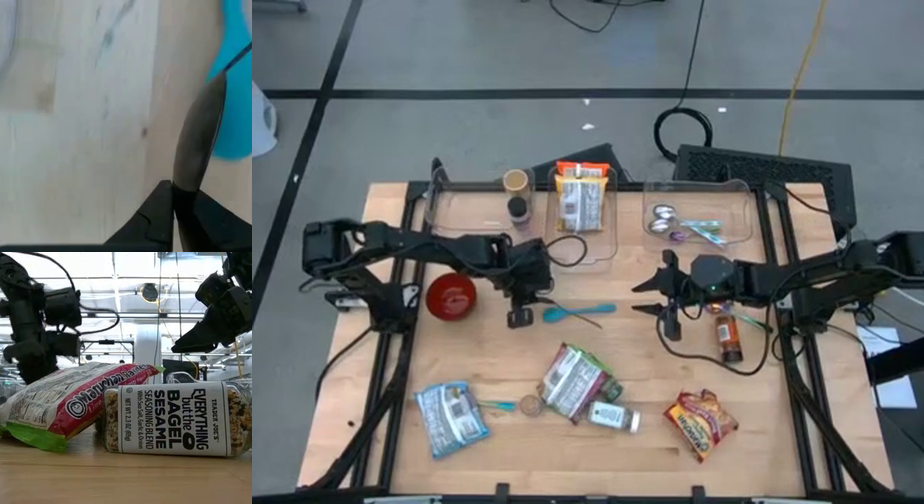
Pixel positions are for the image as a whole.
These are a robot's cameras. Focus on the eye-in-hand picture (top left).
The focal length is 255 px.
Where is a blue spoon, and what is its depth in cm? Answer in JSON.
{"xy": [244, 94], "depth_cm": 12.7}
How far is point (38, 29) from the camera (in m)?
0.120
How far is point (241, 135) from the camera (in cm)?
12.8
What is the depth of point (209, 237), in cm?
6.2
